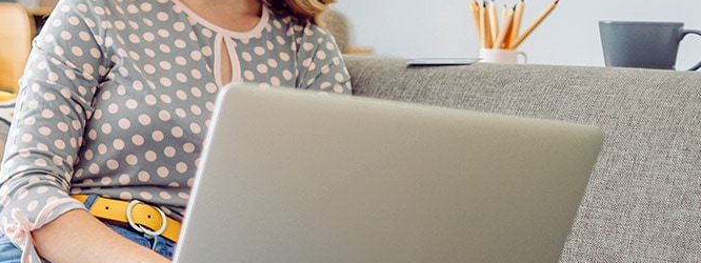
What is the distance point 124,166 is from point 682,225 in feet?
1.93

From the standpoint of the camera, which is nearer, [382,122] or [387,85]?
[382,122]

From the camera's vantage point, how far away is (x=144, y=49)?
1400 mm

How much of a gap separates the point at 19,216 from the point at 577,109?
0.65 meters

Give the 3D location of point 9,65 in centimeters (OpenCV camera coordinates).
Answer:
(-78, -15, 280)

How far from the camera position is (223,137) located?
825 mm

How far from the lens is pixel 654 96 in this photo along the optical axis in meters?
1.44

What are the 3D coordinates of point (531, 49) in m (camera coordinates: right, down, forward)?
(0.48, -0.22, 3.44)

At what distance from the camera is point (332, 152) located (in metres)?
0.86

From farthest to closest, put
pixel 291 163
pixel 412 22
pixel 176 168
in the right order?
pixel 412 22 > pixel 176 168 > pixel 291 163

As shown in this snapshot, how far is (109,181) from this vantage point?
135cm

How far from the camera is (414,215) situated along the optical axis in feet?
3.02

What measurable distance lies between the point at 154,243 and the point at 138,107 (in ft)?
0.51

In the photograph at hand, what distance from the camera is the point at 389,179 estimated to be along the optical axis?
893 millimetres

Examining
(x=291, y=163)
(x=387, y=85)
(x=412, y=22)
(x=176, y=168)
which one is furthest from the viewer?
(x=412, y=22)

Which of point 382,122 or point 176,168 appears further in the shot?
point 176,168

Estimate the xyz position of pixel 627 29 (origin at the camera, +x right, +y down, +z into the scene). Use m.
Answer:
(0.35, -0.13, 1.65)

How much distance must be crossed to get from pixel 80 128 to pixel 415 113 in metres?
0.56

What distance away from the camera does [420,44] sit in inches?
142

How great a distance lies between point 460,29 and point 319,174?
8.79 ft

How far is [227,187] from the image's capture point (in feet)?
2.76

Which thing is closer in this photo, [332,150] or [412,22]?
[332,150]

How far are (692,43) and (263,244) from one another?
2450 millimetres
